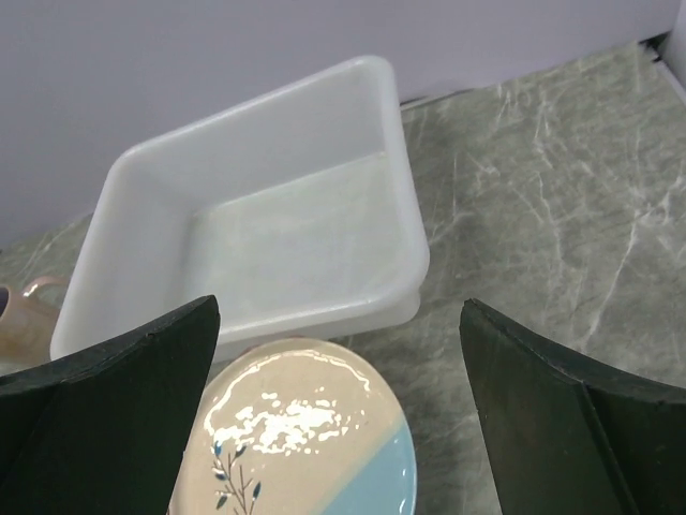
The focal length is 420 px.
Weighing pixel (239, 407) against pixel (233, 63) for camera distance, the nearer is pixel (239, 407).
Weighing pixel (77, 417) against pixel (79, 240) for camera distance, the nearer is pixel (77, 417).
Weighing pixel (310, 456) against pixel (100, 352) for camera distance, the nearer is pixel (100, 352).
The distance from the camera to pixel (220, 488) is 34.1 cm.
